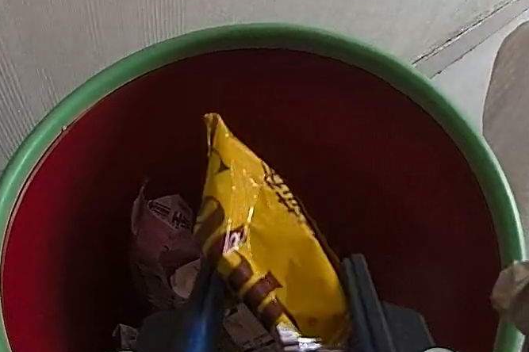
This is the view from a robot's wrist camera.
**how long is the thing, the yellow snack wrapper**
Around 53mm long.

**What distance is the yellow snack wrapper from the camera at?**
Roughly 112mm.

